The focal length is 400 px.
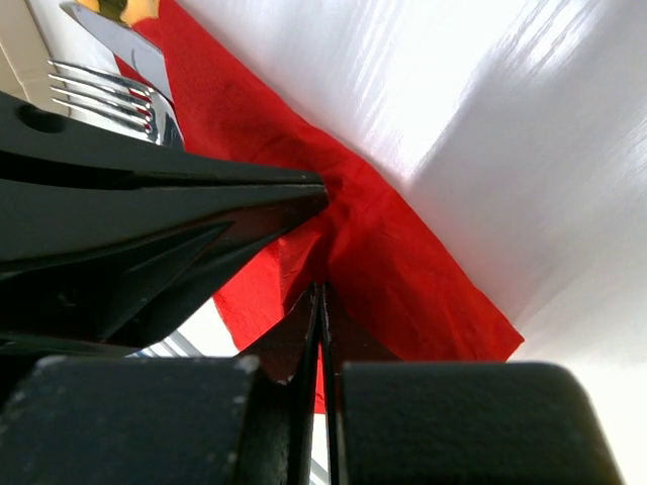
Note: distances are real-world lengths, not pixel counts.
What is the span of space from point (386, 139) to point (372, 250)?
0.120 feet

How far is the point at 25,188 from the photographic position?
0.078 meters

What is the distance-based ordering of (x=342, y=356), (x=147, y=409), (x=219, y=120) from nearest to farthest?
1. (x=147, y=409)
2. (x=342, y=356)
3. (x=219, y=120)

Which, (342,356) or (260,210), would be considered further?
(260,210)

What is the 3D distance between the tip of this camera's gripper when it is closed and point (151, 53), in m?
0.120

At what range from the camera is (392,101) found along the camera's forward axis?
0.121 meters

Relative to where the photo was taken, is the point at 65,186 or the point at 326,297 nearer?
the point at 65,186

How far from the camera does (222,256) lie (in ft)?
0.433

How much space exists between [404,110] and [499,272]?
6.0cm

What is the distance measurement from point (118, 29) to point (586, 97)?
17.9 centimetres

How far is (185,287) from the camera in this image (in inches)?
5.21

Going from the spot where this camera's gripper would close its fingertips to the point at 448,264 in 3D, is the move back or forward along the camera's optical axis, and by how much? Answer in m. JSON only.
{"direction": "back", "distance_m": 0.020}

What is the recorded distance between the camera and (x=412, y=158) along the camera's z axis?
12.6 cm

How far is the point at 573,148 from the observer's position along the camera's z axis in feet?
0.332

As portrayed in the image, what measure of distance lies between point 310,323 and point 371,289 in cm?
4.1

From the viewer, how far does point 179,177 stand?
0.103 m

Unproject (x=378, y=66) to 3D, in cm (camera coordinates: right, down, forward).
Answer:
(1.6, -5.3, 11.8)

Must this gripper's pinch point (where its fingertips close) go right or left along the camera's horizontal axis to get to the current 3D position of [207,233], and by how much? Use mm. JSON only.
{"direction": "left", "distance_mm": 30}

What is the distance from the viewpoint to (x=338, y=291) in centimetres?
14.3

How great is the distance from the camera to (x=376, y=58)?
0.118m

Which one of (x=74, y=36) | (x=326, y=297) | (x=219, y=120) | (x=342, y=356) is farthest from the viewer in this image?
(x=74, y=36)

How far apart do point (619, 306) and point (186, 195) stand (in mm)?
125

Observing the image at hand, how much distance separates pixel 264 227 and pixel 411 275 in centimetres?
5.0

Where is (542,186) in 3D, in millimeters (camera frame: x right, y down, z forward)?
(61, -16, 110)

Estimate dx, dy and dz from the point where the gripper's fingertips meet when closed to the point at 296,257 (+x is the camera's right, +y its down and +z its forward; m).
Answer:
(-0.007, -0.013, -0.008)

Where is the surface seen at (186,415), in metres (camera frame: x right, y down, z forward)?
(-0.011, 0.014, 0.031)

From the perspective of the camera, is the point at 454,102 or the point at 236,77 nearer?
the point at 454,102
